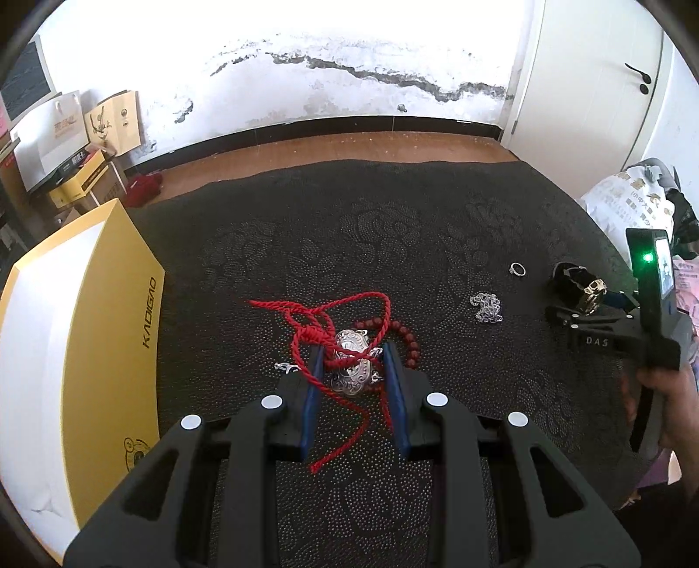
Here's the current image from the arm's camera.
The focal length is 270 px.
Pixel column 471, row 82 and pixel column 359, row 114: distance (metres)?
0.754 metres

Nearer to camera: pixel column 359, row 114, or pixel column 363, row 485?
pixel column 363, row 485

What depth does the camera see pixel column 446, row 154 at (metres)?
1.290 metres

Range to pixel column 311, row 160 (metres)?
1.194 metres

